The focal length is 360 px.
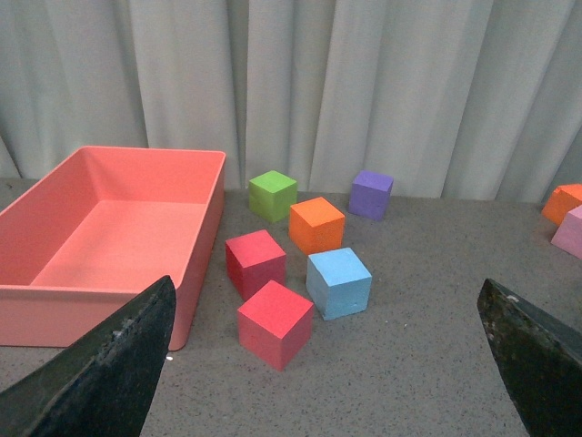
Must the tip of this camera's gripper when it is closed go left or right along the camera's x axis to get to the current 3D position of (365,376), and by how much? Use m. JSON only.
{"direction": "right", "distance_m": 0.070}

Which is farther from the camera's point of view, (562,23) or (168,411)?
(562,23)

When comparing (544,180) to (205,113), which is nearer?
(205,113)

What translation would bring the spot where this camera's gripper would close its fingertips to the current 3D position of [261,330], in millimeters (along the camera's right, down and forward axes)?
(-40, 90, 269)

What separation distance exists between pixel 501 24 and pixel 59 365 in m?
0.72

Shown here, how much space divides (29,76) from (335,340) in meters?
0.66

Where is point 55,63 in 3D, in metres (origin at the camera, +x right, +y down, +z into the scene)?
(-0.399, -0.272, 0.609)

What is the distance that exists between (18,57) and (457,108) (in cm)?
74.9

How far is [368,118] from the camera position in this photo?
643mm

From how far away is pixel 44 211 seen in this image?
0.51 metres

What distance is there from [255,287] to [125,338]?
39.5 cm

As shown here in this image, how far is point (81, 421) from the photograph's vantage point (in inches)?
2.46

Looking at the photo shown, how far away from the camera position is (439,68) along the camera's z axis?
592 millimetres

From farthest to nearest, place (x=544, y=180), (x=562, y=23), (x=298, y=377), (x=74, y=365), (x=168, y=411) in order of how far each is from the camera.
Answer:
1. (x=544, y=180)
2. (x=562, y=23)
3. (x=298, y=377)
4. (x=168, y=411)
5. (x=74, y=365)

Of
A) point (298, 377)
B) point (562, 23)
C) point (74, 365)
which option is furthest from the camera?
point (562, 23)

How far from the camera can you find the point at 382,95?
63.2 cm

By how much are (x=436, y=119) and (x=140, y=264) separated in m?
0.55

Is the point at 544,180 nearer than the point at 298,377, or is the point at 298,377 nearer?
the point at 298,377

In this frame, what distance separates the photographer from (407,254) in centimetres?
57.0

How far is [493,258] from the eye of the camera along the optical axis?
1.887ft

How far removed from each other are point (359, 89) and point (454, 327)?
0.40 meters

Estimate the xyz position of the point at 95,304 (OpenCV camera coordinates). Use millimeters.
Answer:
(-188, 78, 348)

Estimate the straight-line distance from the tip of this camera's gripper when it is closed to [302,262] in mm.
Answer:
443

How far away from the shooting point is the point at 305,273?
1.711ft

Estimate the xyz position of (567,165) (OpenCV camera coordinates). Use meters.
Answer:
(0.543, -0.115, 0.703)

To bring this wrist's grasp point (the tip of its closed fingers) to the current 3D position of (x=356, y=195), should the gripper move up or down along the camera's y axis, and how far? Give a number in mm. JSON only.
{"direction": "up", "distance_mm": 69}

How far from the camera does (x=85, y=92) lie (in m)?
0.61
